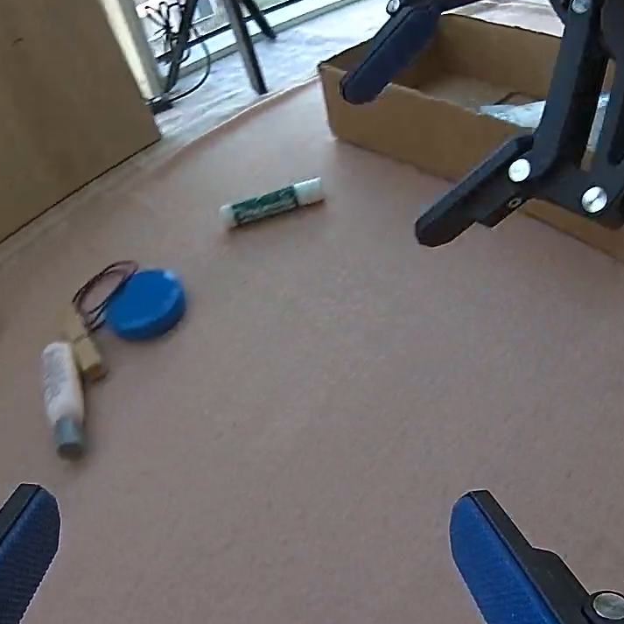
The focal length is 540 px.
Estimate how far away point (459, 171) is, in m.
0.327
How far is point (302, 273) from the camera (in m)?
0.314
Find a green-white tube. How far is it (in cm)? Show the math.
Pixel: (271, 204)
Edge pixels: (223, 219), (323, 188)
Size in the image = √((323 − 223)² + (219 − 188)²) = 105 px
Physical size ≈ 7.0 cm
Depth = focal length × physical size ÷ size in the image = 540 × 7.0 ÷ 105 = 36.0 cm
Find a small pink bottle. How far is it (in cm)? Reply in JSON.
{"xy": [63, 395], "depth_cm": 27.2}
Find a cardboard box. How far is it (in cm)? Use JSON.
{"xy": [427, 141], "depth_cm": 33.1}
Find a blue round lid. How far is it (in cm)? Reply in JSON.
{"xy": [149, 303], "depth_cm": 31.1}
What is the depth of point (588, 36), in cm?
12.1
